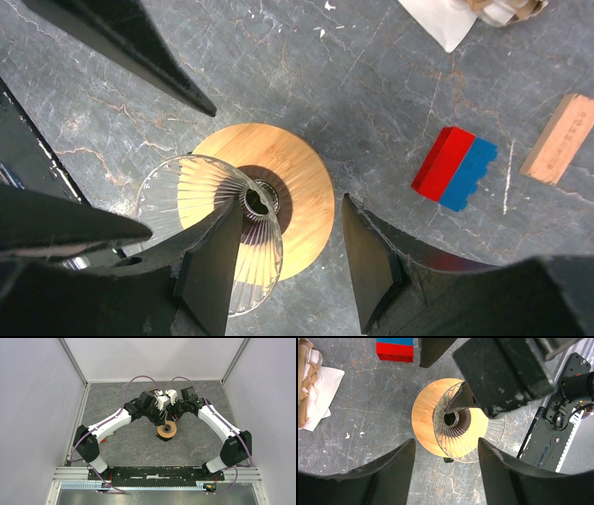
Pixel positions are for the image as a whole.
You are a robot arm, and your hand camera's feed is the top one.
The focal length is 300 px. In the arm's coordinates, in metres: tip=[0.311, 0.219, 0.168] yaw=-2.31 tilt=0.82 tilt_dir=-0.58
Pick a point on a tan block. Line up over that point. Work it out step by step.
Tan block: at (560, 138)
Spot straight below the gripper: (308, 185)
Error right in the picture ≈ 0.203 m
Error up in the picture ≈ 0.034 m
Picture right, in the arm's axes = (cos(yaw), sin(yaw)) = (cos(-2.31), sin(-2.31)) = (-0.674, -0.739)
Picture up, in the arm's axes = (-sin(yaw), cos(yaw)) = (0.739, -0.674)
Move = error right * picture right + error up * picture up = 0.203 * (-0.674, -0.739) + 0.034 * (0.739, -0.674) = (-0.112, -0.173) m
Goal = tip + move = (0.311, 0.219) + (-0.112, -0.173) = (0.199, 0.046) m
Length of the move = sqrt((-0.112)^2 + (-0.173)^2) = 0.206 m
Already lined up (within 0.02 m)? 0.206 >= 0.02, so no
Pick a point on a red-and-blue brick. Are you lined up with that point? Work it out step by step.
Red-and-blue brick: at (454, 168)
Spot straight below the gripper: (308, 185)
Error right in the picture ≈ 0.115 m
Error up in the picture ≈ 0.009 m
Picture right, in the arm's axes = (cos(yaw), sin(yaw)) = (cos(-2.31), sin(-2.31)) = (-0.674, -0.739)
Picture up, in the arm's axes = (-sin(yaw), cos(yaw)) = (0.739, -0.674)
Move = error right * picture right + error up * picture up = 0.115 * (-0.674, -0.739) + 0.009 * (0.739, -0.674) = (-0.071, -0.091) m
Goal = tip + move = (0.311, 0.219) + (-0.071, -0.091) = (0.240, 0.128) m
Length of the move = sqrt((-0.071)^2 + (-0.091)^2) = 0.115 m
Lined up (within 0.02 m)? 0.115 >= 0.02, so no
